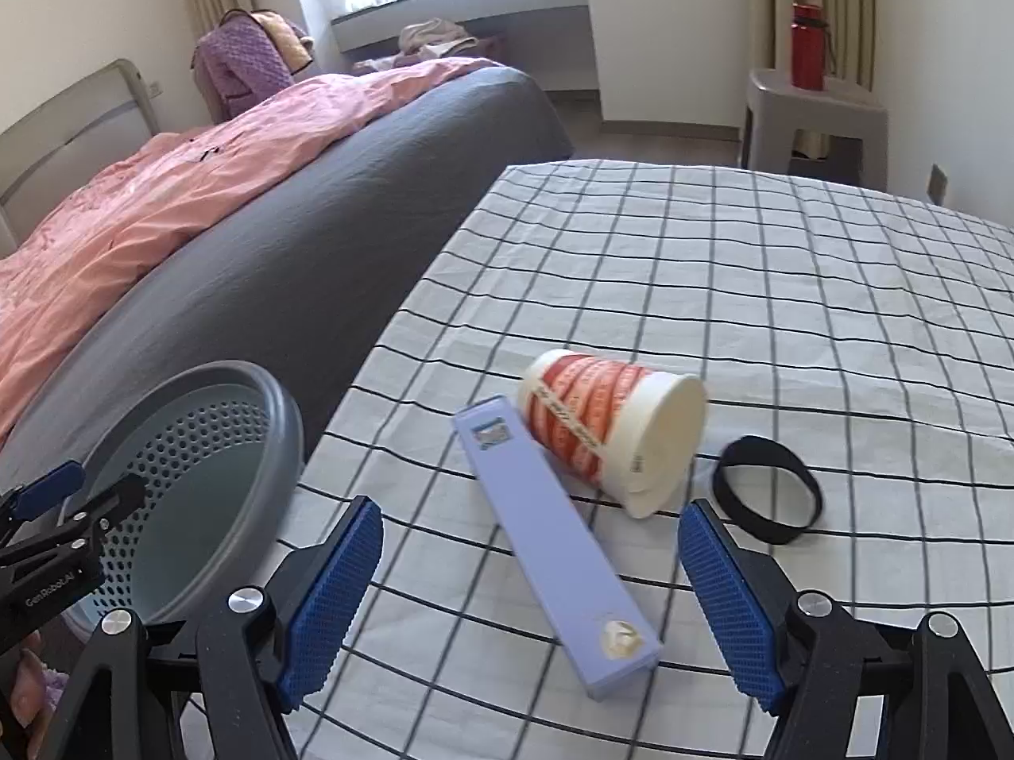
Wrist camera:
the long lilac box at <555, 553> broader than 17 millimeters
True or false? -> true
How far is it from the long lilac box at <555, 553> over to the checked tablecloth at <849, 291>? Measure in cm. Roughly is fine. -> 32 centimeters
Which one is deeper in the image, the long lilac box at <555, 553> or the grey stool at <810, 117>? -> the grey stool
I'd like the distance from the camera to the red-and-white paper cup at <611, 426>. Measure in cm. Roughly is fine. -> 21 centimeters
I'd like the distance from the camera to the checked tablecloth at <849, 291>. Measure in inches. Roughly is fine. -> 13 inches
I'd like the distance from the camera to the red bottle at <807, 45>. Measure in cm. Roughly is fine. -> 67 centimeters
